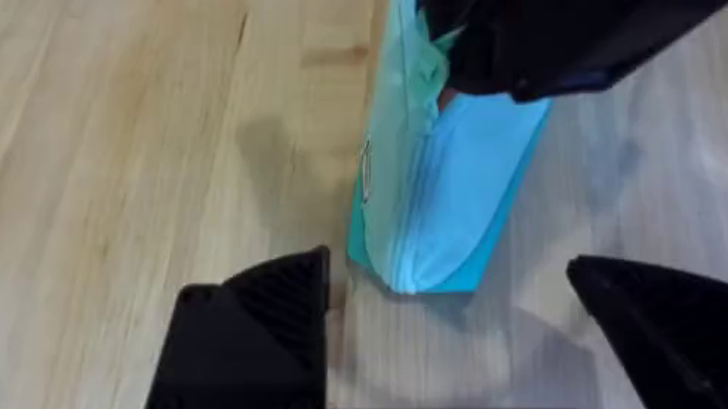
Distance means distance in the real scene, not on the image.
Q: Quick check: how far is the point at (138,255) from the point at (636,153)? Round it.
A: 31 centimeters.
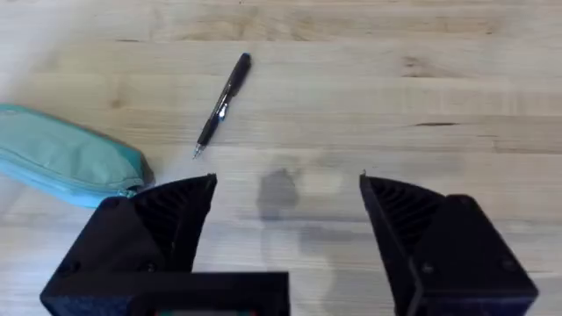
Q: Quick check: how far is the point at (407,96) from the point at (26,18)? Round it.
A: 51 centimeters.
